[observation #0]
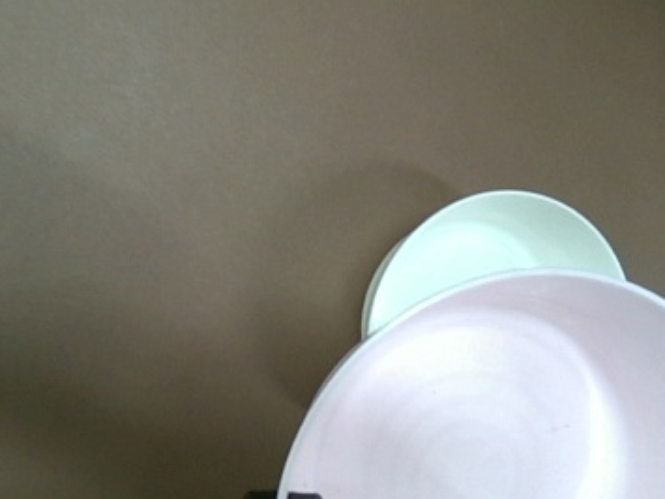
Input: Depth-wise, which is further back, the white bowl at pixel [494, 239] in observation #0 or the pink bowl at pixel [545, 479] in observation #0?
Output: The farther one is the white bowl.
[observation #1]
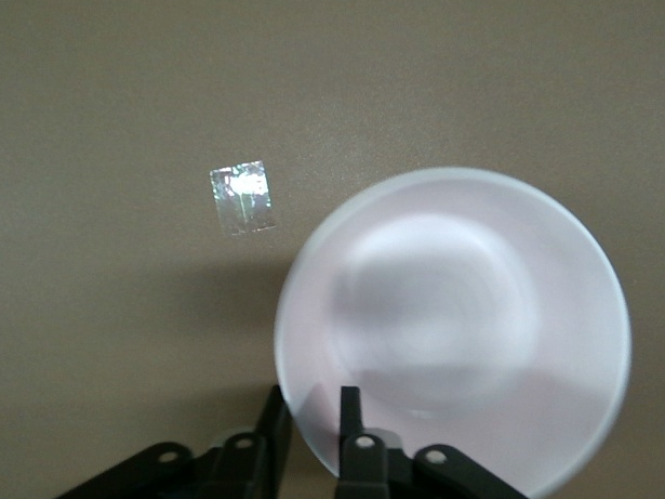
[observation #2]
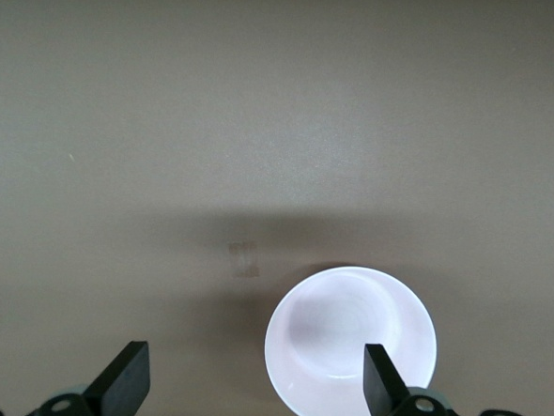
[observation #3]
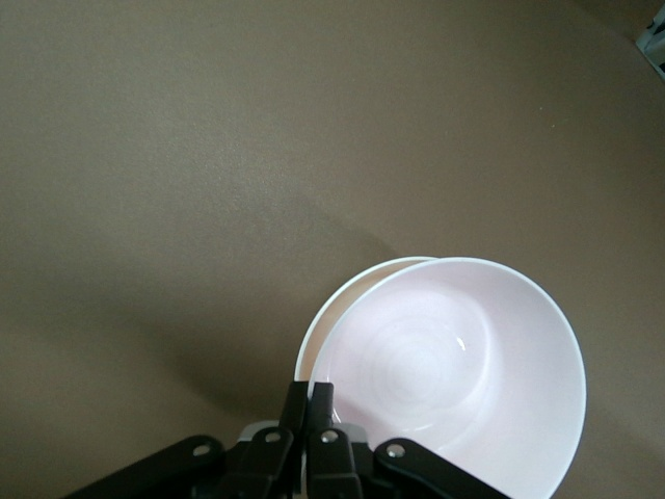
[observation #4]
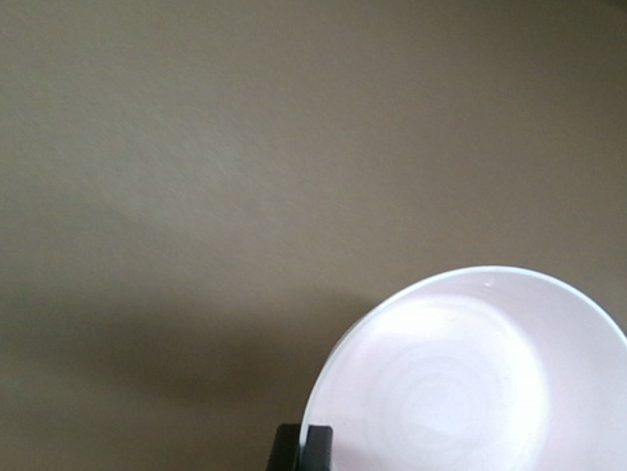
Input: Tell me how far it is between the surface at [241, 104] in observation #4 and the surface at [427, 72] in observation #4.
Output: The distance is about 112mm.
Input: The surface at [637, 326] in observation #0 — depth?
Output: About 170mm.
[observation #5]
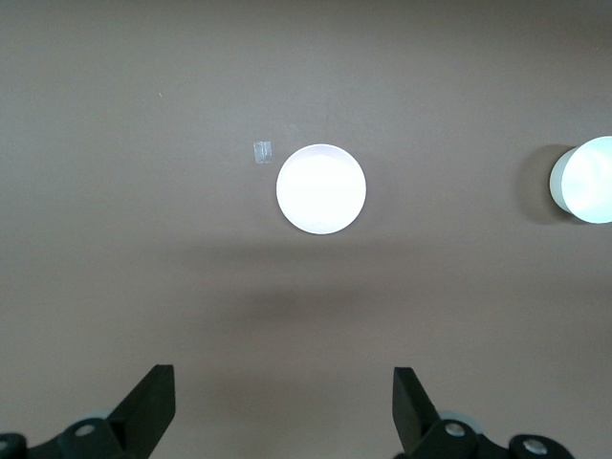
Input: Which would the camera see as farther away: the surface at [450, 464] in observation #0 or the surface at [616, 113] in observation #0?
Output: My answer is the surface at [616, 113] in observation #0.
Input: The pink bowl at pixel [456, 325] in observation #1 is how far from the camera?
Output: Maybe 172mm.
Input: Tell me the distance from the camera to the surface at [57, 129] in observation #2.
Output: It's about 290mm away.
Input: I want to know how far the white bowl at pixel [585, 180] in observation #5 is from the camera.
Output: 535mm, roughly.
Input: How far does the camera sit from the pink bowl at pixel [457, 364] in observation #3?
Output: I'd estimate 202mm.
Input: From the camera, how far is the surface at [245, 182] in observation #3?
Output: 217mm from the camera.
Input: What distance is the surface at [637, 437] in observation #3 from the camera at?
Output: It's about 271mm away.
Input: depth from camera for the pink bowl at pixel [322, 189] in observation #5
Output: Close to 536mm.
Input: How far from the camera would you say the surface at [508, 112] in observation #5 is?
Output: Looks like 527mm.
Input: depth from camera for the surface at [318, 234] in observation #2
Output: About 290mm.
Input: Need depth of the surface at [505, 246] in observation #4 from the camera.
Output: About 314mm.
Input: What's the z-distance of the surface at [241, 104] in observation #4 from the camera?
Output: Maybe 286mm.
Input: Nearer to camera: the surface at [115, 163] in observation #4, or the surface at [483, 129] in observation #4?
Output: The surface at [115, 163] in observation #4 is closest.
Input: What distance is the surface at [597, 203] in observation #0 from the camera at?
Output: Depth: 352mm.
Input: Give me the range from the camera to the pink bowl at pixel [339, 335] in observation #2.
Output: Looks like 294mm.
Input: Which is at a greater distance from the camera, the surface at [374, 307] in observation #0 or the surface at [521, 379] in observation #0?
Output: Farther: the surface at [374, 307] in observation #0
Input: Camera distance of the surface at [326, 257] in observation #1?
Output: Maybe 166mm.
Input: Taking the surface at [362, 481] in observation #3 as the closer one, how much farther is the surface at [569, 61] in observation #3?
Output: My estimate is 153mm.
